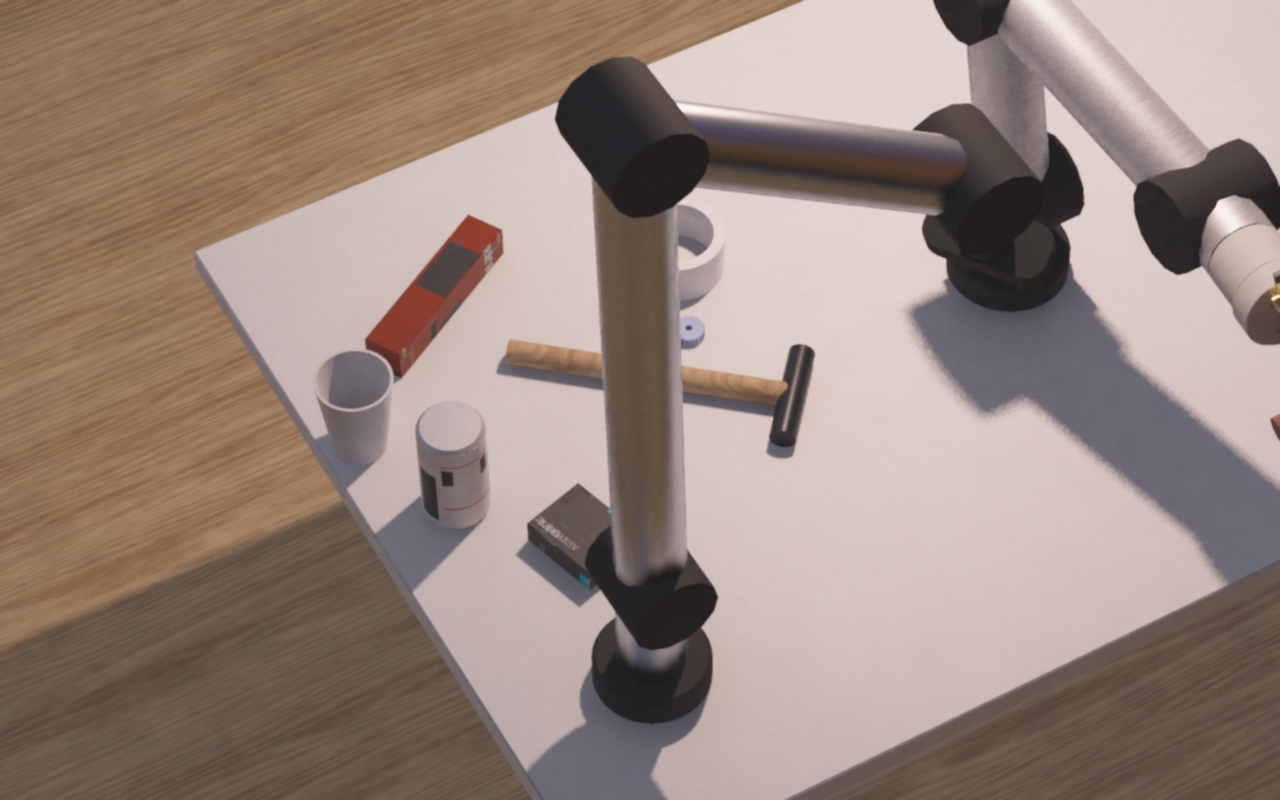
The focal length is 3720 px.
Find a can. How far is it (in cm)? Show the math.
Pixel: (453, 464)
Edges: (418, 467), (487, 462)
Apparent span = sqrt((487 - 418)^2 + (467 - 462)^2) = 69 px
True span ≈ 6.5 cm
Depth = focal length * true span / apparent span = 3720 * 6.5 / 69 = 350.4 cm
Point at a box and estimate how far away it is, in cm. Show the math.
Pixel: (436, 294)
Edges: (416, 276), (456, 309)
Apparent span = sqrt((456 - 416)^2 + (309 - 276)^2) = 52 px
True span ≈ 5.2 cm
Depth = focal length * true span / apparent span = 3720 * 5.2 / 52 = 372.0 cm
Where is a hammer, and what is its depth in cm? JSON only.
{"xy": [697, 380], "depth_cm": 364.3}
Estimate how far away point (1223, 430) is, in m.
3.628
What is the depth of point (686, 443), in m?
3.624
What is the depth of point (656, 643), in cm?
332.5
